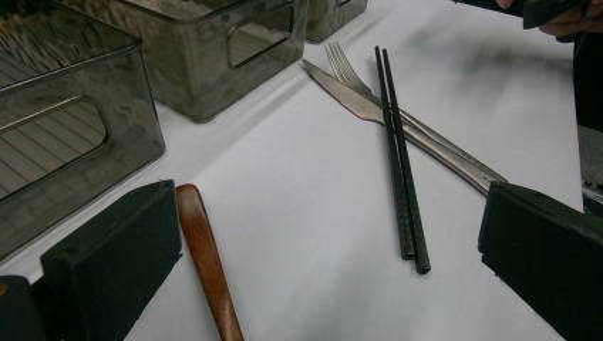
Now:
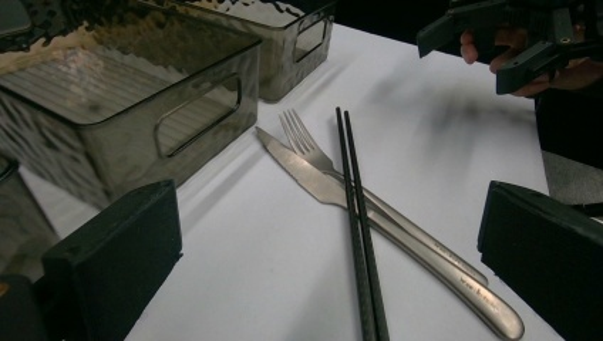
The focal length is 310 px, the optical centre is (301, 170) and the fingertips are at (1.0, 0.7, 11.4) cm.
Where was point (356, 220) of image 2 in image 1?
[393, 133]
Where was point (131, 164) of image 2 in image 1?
[209, 67]
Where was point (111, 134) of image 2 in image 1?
[198, 35]
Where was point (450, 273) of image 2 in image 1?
[474, 173]
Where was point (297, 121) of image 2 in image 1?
[341, 54]
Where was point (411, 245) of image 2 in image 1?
[440, 151]
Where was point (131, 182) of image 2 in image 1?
[207, 85]
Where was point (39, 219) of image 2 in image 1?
[149, 107]
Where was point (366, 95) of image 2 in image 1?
[402, 41]
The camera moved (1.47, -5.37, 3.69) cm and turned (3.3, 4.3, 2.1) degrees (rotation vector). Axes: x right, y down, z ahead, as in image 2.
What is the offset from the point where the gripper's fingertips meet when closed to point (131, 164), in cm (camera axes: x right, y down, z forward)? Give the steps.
Match in image 1: (209, 67)
Lens distortion: small
Without the rotation = (209, 67) rotated by (-3.3, -4.3, -2.1) degrees = (181, 88)
Parallax in y = 88 - 164 = -76 px
Pixels from centre = 88 - 170 = -82 px
Depth = (focal length * move down - pixels from centre * move ahead) / parallax = (310 * (-5.37) - (-82) * 3.69) / (-76) = (-1664.7 - (-302.58)) / (-76) = -1362.12 / (-76) = 17.9 cm
Right of the camera = (x - centre x) * depth / focal length = (131 - 301) * 17.9 / 310 = -9.8 cm
Down from the camera = (y - centre y) * depth / focal length = (164 - 170) * 17.9 / 310 = -0.3 cm
From the fingertips = (right, down, depth) - fingertips = (-9.8, -0.3, 17.9) - (1.0, 0.7, 11.4) = (-10.8, -1.0, 6.5) cm
Between the fingers? no
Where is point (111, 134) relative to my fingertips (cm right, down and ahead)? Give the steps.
Match in image 1: (198, 35)
Lens distortion: small
Without the rotation = (198, 35) rotated by (-3.3, -4.3, -2.1) degrees = (170, 57)
Parallax in y = 57 - 134 = -77 px
Pixels from centre = 57 - 170 = -113 px
Depth = (focal length * move down - pixels from centre * move ahead) / parallax = (310 * (-5.37) - (-113) * 3.69) / (-77) = (-1664.7 - (-416.97)) / (-77) = -1247.73 / (-77) = 16.2 cm
Right of the camera = (x - centre x) * depth / focal length = (111 - 301) * 16.2 / 310 = -9.9 cm
Down from the camera = (y - centre y) * depth / focal length = (134 - 170) * 16.2 / 310 = -1.9 cm
From the fingertips = (right, down, depth) - fingertips = (-9.9, -1.9, 16.2) - (1.0, 0.7, 11.4) = (-10.9, -2.6, 4.8) cm
Between the fingers? no
